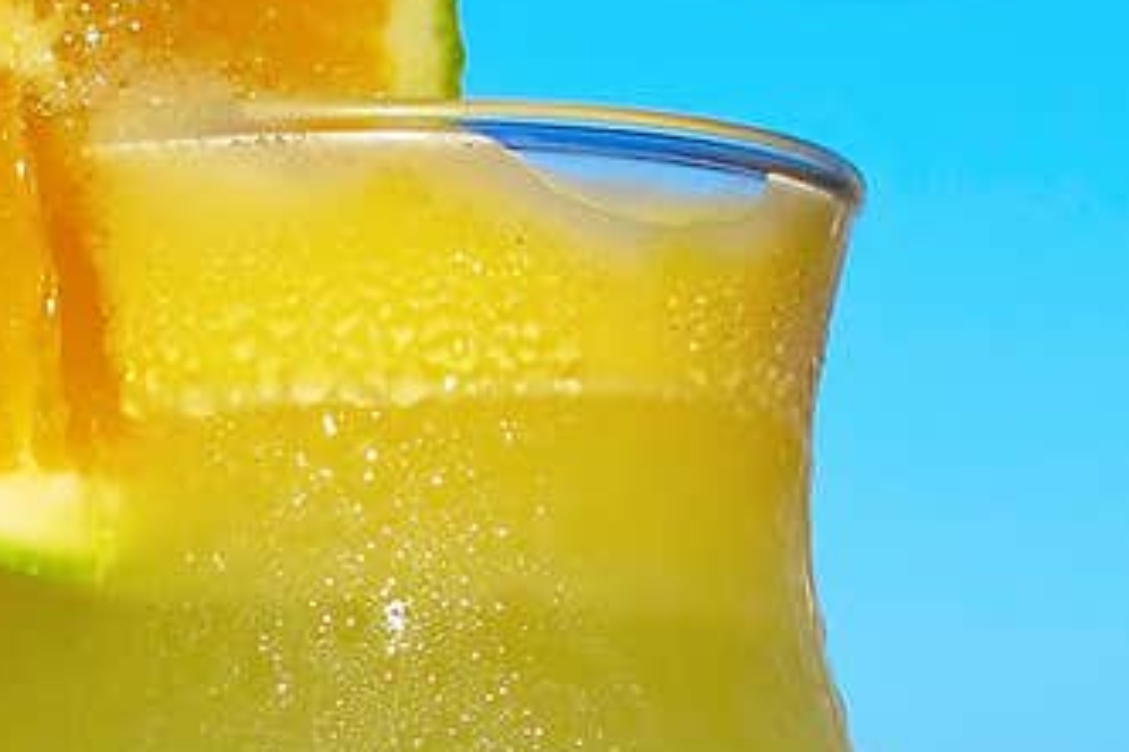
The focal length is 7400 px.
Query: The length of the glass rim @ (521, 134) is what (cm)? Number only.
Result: 5.2
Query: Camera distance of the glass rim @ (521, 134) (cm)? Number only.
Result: 51.1
